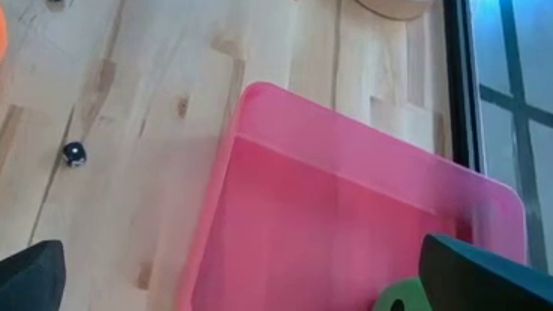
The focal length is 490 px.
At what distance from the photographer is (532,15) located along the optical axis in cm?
241.9

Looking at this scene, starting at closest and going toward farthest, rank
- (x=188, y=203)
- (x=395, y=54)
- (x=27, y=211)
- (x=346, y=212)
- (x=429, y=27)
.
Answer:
(x=27, y=211)
(x=188, y=203)
(x=346, y=212)
(x=395, y=54)
(x=429, y=27)

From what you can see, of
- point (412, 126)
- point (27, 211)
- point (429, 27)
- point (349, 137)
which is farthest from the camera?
point (429, 27)

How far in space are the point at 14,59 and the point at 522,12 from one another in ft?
8.117

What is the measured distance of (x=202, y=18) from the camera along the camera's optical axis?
1.500ft

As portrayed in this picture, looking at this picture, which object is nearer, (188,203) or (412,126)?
(188,203)

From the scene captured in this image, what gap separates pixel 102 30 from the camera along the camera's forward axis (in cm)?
40.6

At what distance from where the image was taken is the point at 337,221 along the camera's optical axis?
428 millimetres

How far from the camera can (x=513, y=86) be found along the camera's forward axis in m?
2.132

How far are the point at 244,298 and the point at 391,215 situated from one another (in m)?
0.165

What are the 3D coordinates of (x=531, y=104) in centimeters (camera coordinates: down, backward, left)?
(-20.0, -212.7, -100.5)

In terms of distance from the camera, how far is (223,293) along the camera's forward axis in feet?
1.175

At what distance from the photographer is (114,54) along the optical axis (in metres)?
0.401

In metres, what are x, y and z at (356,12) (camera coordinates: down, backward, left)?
(-0.151, -0.550, -0.083)

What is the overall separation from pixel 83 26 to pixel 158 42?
6.4 cm

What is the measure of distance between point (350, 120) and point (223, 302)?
0.168 meters

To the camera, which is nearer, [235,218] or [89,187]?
[89,187]

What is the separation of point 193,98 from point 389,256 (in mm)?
216

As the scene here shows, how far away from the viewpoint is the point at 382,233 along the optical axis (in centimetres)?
44.3

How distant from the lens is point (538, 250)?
70.96 inches

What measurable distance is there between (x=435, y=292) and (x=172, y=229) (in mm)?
279

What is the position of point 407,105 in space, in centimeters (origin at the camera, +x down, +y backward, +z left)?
(-4.9, -52.4, -13.0)

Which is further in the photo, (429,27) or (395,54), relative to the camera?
(429,27)
